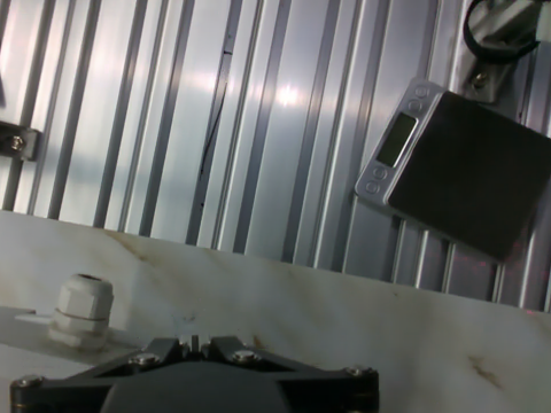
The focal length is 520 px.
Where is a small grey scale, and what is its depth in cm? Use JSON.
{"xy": [460, 172], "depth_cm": 40.2}
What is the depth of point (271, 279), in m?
0.42
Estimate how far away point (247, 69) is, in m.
0.44
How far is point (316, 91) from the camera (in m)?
0.43
